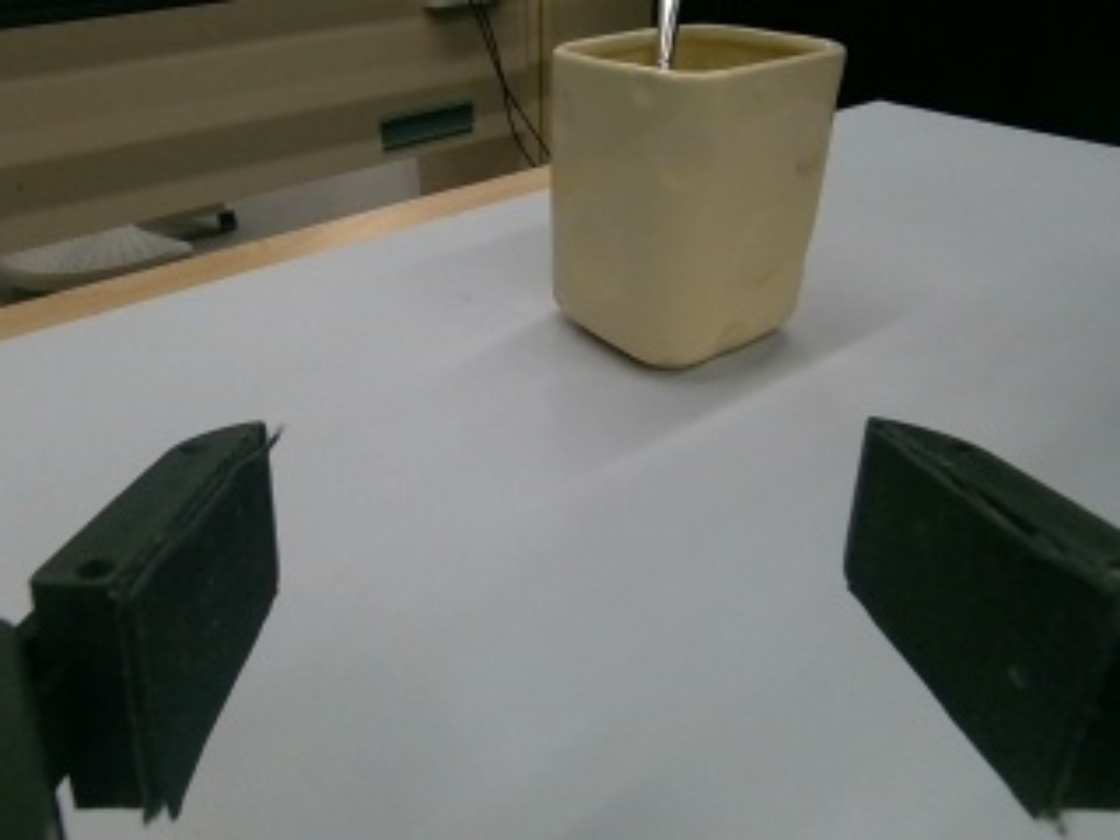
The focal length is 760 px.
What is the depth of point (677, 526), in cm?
22.9
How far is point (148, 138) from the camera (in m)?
1.287
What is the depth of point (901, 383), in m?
0.283
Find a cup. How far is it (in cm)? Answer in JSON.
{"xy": [694, 141], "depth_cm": 24.0}
